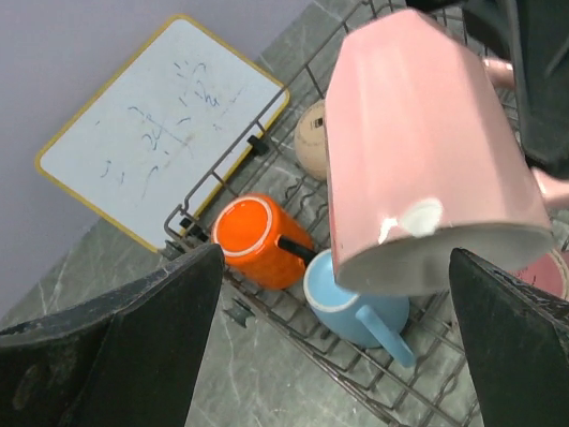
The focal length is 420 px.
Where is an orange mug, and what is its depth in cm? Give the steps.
Pixel: (257, 234)
Edges: (238, 269), (289, 214)
Span in the image = √((289 - 238)² + (269 - 214)²) = 75 px
Real span ≈ 7.8 cm
Distance = focal length · real span / span in the image = 420 · 7.8 / 75 = 43.7 cm
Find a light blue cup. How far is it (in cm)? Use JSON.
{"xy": [367, 320], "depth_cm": 34.8}
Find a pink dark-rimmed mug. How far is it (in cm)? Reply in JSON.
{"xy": [431, 177], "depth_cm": 13.7}
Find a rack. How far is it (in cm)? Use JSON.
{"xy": [427, 402], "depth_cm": 38.2}
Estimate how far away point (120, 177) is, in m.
0.56
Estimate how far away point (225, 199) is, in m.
0.59
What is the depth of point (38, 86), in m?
0.53
